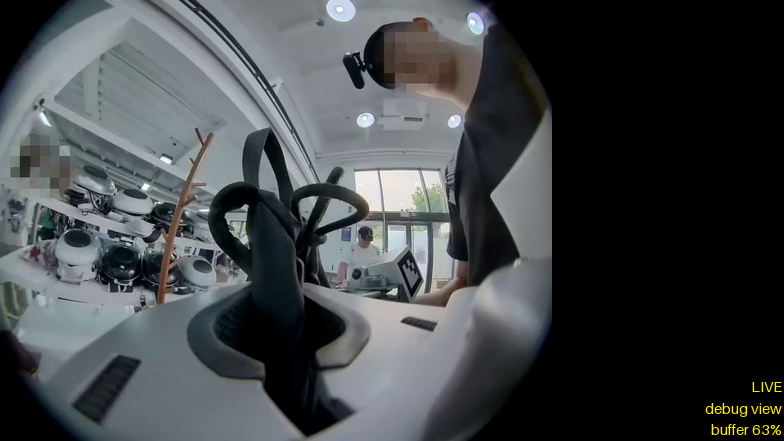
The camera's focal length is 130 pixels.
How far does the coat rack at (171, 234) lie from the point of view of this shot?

About 1.6 feet

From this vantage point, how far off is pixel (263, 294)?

About 0.3 feet

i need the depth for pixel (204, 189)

About 3.0 feet

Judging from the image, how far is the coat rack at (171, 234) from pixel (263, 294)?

About 2.0 feet

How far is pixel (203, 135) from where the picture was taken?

About 5.4 feet

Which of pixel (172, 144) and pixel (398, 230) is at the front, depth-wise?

Pixel (172, 144)

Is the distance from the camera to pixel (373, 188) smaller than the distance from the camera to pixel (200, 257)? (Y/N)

N

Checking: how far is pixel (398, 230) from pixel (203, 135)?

About 18.8 feet

